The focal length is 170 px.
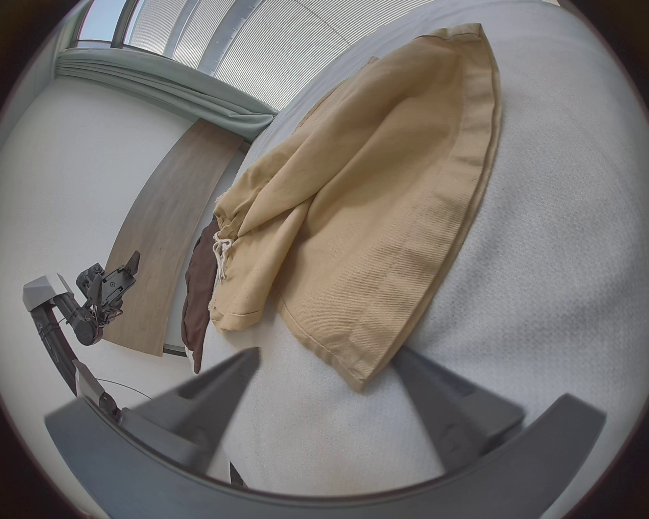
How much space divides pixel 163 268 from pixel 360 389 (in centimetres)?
100.9

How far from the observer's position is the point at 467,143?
63mm

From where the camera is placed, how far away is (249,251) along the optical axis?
23.9cm

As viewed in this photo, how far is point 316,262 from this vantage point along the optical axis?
0.125 m

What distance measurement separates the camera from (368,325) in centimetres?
7.9

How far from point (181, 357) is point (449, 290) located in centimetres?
111.2

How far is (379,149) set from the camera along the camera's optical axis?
92mm

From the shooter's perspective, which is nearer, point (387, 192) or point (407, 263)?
point (407, 263)

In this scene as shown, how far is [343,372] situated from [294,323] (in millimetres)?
48

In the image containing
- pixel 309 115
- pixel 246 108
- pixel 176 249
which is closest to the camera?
pixel 309 115

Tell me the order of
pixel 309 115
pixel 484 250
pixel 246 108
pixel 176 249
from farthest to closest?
pixel 246 108 → pixel 176 249 → pixel 309 115 → pixel 484 250

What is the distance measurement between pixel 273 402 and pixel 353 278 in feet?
0.391

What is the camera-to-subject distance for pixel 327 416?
0.078m

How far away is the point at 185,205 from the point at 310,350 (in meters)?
1.098

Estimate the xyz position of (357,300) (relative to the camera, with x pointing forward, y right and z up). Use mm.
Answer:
(87, 17, -20)

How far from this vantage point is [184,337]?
41.9 cm

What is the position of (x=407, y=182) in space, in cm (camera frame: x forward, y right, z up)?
(8.9, 4.7, 4.4)

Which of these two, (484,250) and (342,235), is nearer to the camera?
(484,250)

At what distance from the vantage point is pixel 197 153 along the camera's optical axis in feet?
2.871

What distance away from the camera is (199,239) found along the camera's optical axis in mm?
523

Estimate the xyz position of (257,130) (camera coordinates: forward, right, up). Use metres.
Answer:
(0.979, -0.452, 0.884)

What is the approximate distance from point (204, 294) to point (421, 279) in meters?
0.450

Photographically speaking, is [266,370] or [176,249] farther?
[176,249]
